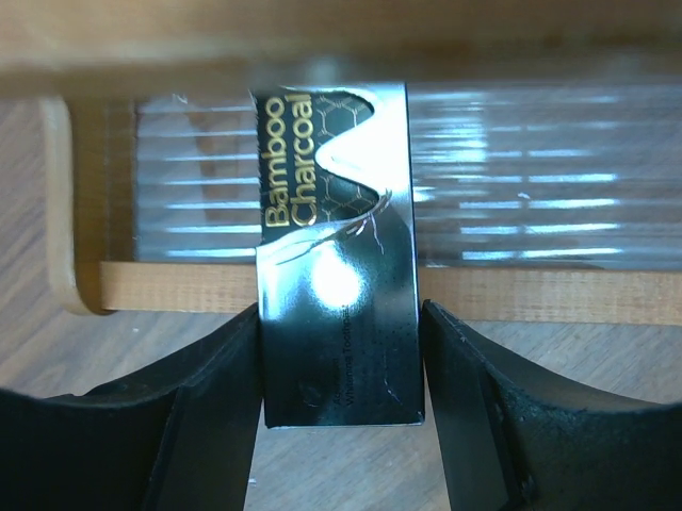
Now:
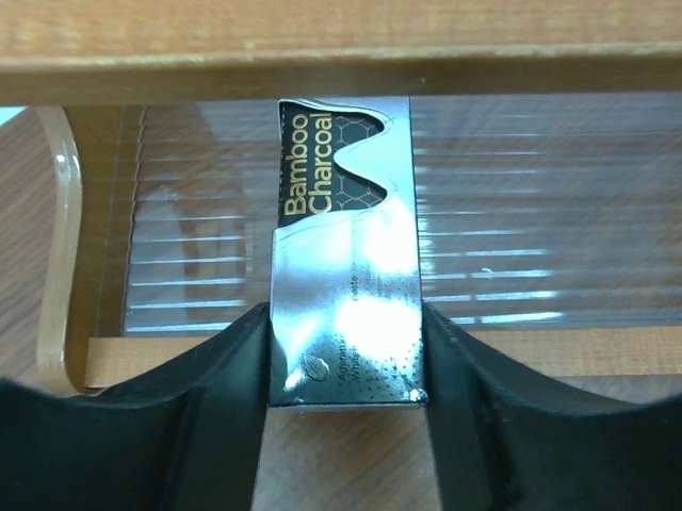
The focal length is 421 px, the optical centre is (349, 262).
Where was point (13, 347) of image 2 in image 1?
[39, 263]
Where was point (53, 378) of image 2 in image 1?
[69, 302]
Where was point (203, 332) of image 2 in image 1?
[214, 256]
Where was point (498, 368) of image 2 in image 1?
on the gripper
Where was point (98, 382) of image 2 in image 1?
[115, 305]
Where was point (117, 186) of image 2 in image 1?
[113, 97]
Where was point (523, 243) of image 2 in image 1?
[571, 166]
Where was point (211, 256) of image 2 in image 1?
[219, 175]
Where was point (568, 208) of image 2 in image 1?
[635, 122]
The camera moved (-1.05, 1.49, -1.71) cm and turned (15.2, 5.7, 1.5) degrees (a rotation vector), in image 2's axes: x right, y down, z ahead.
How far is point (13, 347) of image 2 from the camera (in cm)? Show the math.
Same point in image 1: (39, 263)
Lens distortion: small
Without the rotation = (39, 263) rotated by (-15.2, -5.7, -1.5) degrees = (-45, 393)
Disparity in x = -45 - 13 = -58 px
Pixels from centre = -45 - 349 = -394 px
Depth = (focal length * move right - pixels from centre * move ahead) / disparity = (421 * (-1.05) - (-394) * (-1.71)) / (-58) = (-442.05 - 673.74) / (-58) = -1115.79 / (-58) = 19.2 cm
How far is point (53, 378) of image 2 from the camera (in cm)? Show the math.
Same point in image 1: (69, 302)
Lens distortion: small
Without the rotation = (69, 302) rotated by (-15.2, -5.7, -1.5) degrees = (-16, 438)
Disparity in x = -16 - 53 = -69 px
Pixels from centre = -16 - 349 = -365 px
Depth = (focal length * move right - pixels from centre * move ahead) / disparity = (421 * (-1.05) - (-365) * (-1.71)) / (-69) = (-442.05 - 624.15) / (-69) = -1066.2 / (-69) = 15.5 cm
